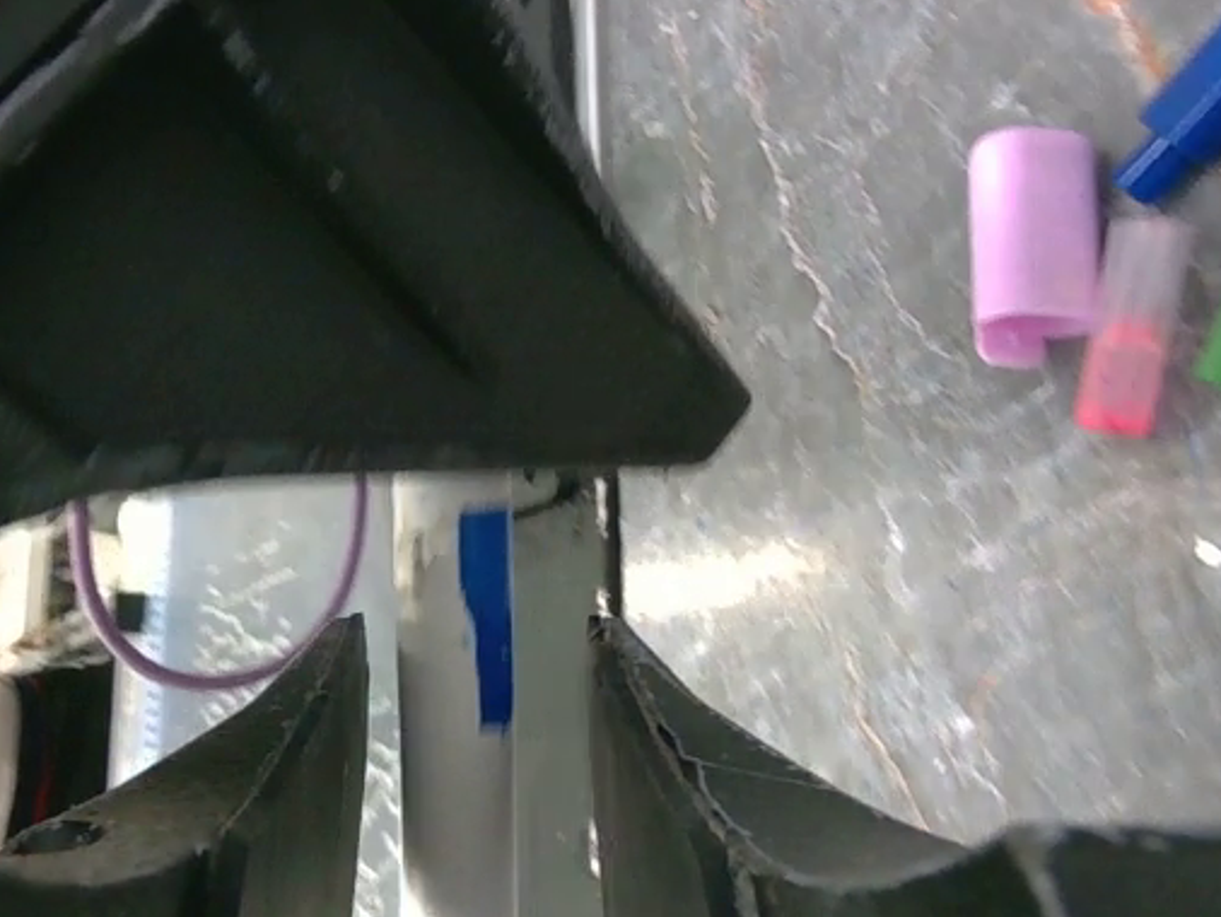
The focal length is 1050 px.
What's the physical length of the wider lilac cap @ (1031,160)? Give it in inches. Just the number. 1.8
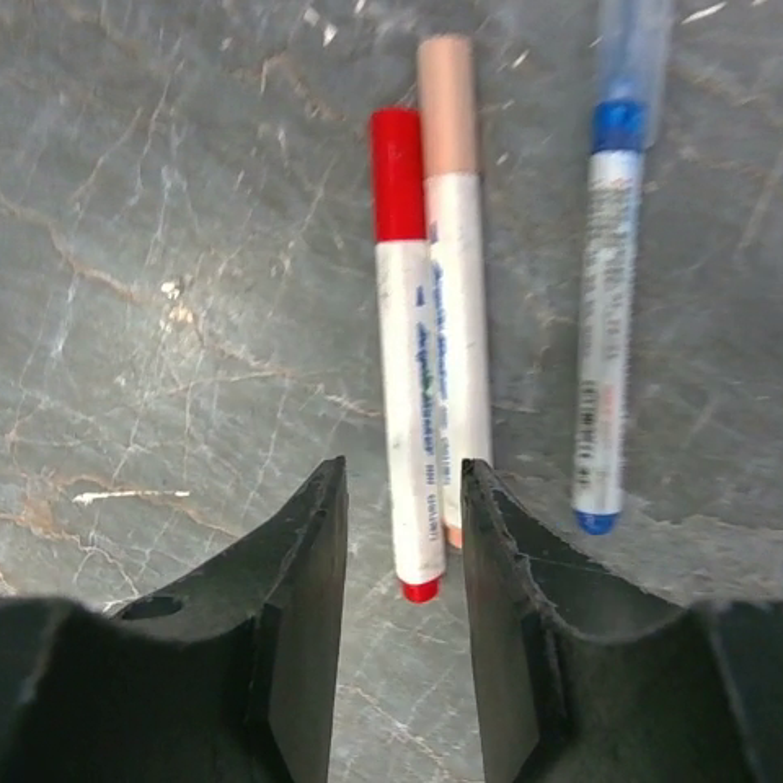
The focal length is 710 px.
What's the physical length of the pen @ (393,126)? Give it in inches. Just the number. 4.8
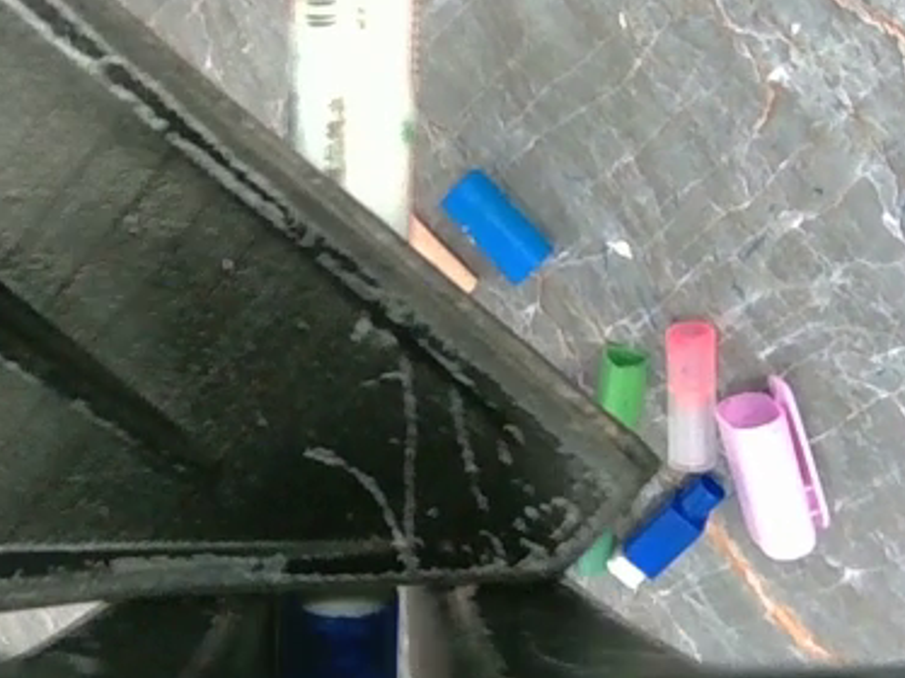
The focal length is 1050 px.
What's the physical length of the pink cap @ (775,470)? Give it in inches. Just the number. 1.7
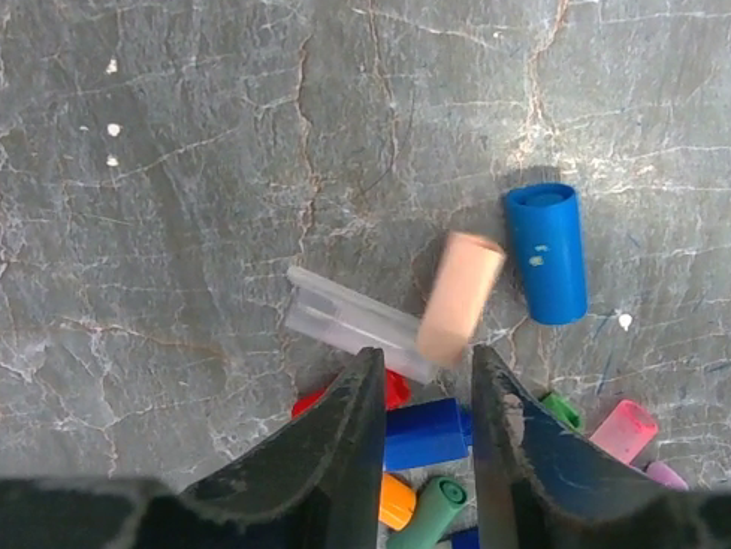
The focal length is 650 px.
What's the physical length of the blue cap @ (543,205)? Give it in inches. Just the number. 1.3
